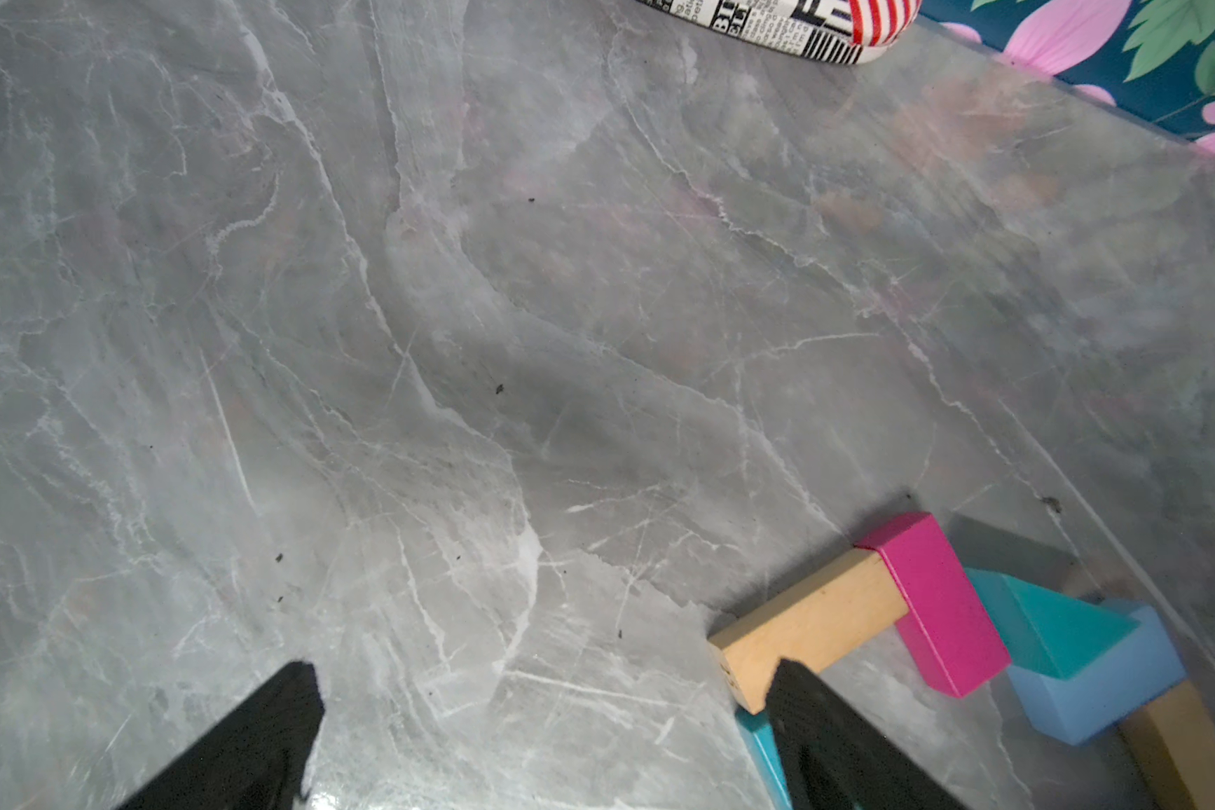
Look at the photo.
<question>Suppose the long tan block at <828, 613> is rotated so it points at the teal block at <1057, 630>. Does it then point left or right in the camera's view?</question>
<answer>right</answer>
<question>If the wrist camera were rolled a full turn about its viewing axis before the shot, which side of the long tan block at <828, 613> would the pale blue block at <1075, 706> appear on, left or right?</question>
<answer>right</answer>
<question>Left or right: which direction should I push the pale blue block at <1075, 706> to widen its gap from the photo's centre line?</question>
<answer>right</answer>
